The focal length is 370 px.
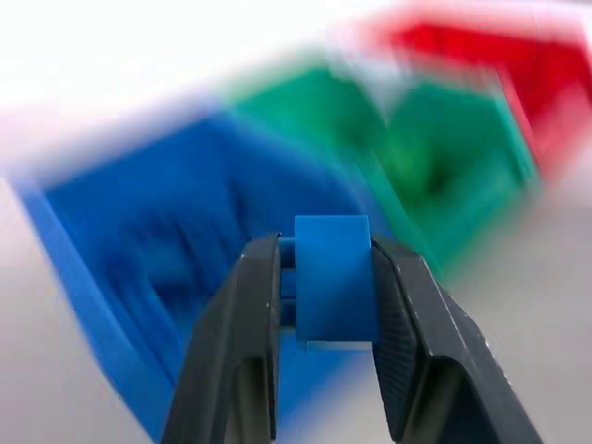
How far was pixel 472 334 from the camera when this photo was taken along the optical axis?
60 mm

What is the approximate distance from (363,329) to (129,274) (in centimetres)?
17.0

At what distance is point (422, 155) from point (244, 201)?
0.431 feet

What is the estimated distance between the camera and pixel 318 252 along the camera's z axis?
0.086 m

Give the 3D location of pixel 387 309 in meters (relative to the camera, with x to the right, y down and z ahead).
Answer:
(0.018, 0.017, 0.072)

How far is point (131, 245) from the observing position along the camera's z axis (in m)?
0.218

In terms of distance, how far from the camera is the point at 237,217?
0.788ft

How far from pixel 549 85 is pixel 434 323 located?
13.04 inches

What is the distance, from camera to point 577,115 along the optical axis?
0.889ft

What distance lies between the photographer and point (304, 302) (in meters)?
0.083

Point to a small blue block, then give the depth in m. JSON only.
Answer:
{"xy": [333, 278], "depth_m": 0.083}

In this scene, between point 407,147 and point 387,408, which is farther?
point 407,147

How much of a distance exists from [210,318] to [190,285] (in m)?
0.151

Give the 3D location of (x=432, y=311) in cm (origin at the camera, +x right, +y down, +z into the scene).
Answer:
(2.3, 1.5, 6.2)

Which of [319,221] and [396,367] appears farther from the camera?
[319,221]

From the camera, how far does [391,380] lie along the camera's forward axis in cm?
6.9

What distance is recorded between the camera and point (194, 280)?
0.683 feet
